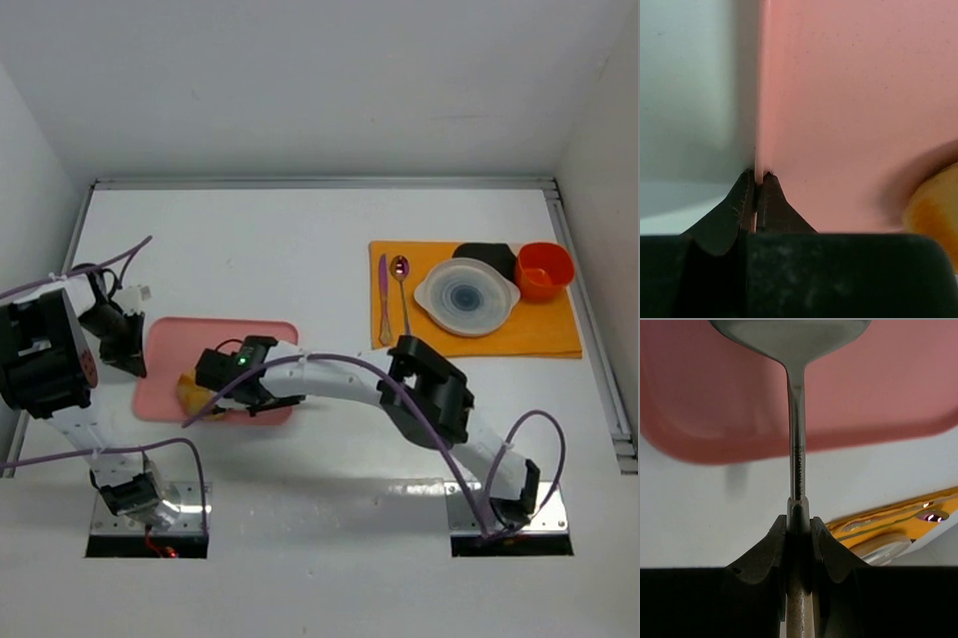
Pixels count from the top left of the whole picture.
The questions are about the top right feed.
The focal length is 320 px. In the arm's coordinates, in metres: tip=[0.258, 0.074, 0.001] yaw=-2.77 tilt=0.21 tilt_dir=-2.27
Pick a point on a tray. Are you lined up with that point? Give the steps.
Tray: at (880, 65)
Where the gripper would land: (759, 173)
Offset right in the image ~ 0.050 m
Offset up in the image ~ 0.050 m
Image right, in the arm's axes = (cos(yaw), sin(yaw)) = (cos(-2.77), sin(-2.77)) = (-0.932, -0.363)
Image up, in the arm's axes = (-sin(yaw), cos(yaw)) = (0.363, -0.932)
Move = offset right * image right + offset up * image up = 0.050 * (-0.932, -0.363) + 0.050 * (0.363, -0.932) = (-0.028, -0.065) m
Goal = tip + move = (0.258, 0.074) + (-0.028, -0.065) = (0.230, 0.009) m
Length of the move = sqrt((-0.028)**2 + (-0.065)**2) = 0.071 m
Lined up (within 0.02 m)? 0.071 >= 0.02, so no
